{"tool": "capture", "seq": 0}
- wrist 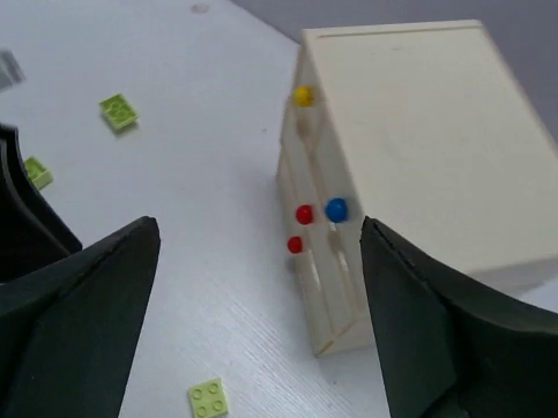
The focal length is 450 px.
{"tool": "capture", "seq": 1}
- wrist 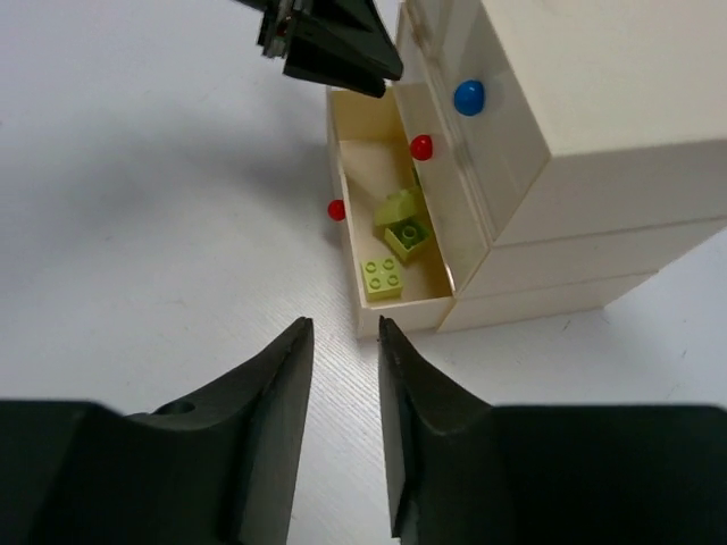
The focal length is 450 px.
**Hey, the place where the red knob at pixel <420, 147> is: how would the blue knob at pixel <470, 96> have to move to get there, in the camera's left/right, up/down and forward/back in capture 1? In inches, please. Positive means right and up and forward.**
(-0.6, -0.1, 3.4)

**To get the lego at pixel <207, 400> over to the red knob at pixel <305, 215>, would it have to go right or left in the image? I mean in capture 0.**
right

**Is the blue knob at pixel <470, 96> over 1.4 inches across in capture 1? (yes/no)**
No.

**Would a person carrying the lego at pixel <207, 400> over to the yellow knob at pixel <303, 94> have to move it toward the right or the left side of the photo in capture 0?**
right

